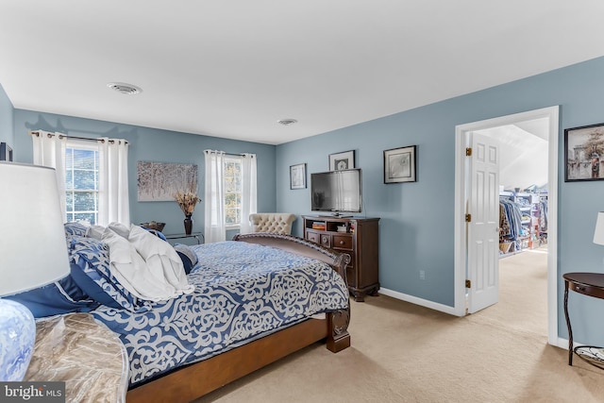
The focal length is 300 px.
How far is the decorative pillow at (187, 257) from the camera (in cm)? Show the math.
Endpoints: (176, 244), (190, 273)
Real span ~ 24.9 cm
Span in pixels = sqrt((190 - 176)**2 + (273 - 244)**2) = 32 px
Depth = focal length * real span / span in pixels = 300 * 24.9 / 32 = 233.4 cm
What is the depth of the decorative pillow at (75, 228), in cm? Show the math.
Endpoints: (64, 228), (88, 228)
Real span ~ 18.4 cm
Span in pixels = 88 - 64 = 24 px
Depth = focal length * real span / span in pixels = 300 * 18.4 / 24 = 230.0 cm
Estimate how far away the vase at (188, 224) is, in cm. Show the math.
Endpoints: (187, 215), (188, 235)
Real span ~ 32.0 cm
Span in pixels = sqrt((188 - 187)**2 + (235 - 215)**2) = 20 px
Depth = focal length * real span / span in pixels = 300 * 32.0 / 20 = 480.0 cm
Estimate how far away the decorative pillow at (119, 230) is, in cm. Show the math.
Endpoints: (107, 225), (128, 237)
Real span ~ 18.5 cm
Span in pixels = sqrt((128 - 107)**2 + (237 - 225)**2) = 24 px
Depth = focal length * real span / span in pixels = 300 * 18.5 / 24 = 231.2 cm
